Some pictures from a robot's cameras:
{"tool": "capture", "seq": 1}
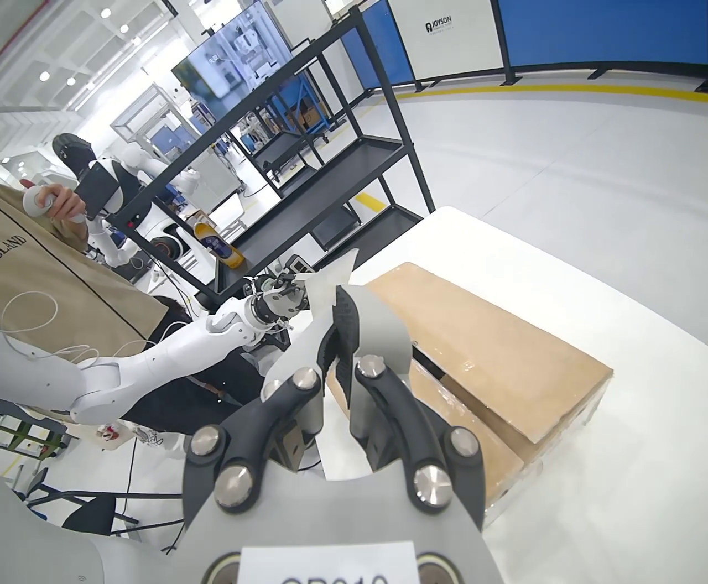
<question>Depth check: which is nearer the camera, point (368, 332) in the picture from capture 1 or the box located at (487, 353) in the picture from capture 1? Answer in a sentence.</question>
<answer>Between point (368, 332) in the picture from capture 1 and the box located at (487, 353) in the picture from capture 1, the one more in the foreground is point (368, 332) in the picture from capture 1.</answer>
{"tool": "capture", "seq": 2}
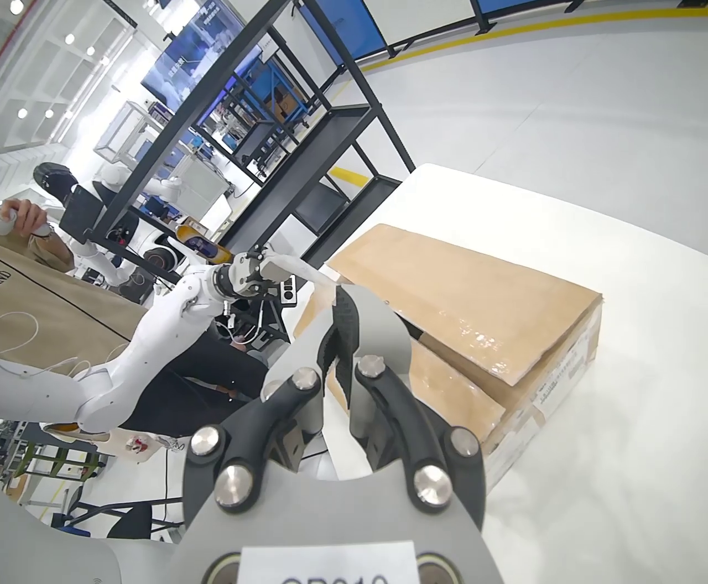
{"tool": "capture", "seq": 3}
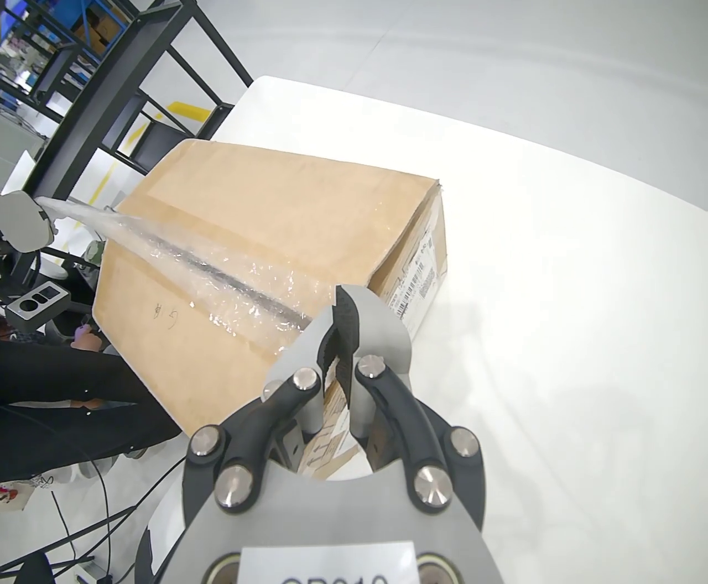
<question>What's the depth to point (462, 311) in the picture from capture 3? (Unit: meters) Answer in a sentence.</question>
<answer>From the lens, point (462, 311) in the picture from capture 3 is about 0.288 m away.</answer>
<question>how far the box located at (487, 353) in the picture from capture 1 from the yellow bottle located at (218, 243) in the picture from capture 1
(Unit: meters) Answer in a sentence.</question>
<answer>The yellow bottle located at (218, 243) in the picture from capture 1 lies at a distance from the box located at (487, 353) in the picture from capture 1 of about 0.849 m.</answer>
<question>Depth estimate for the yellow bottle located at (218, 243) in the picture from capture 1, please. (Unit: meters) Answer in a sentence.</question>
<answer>The distance between the camera and the yellow bottle located at (218, 243) in the picture from capture 1 comes out to 0.873 m.</answer>
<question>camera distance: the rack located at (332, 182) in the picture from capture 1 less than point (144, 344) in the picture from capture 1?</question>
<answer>No.</answer>
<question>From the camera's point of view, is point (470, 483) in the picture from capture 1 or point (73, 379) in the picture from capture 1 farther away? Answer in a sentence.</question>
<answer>Measured from the camera, the farther of point (73, 379) in the picture from capture 1 and point (470, 483) in the picture from capture 1 is point (73, 379) in the picture from capture 1.</answer>
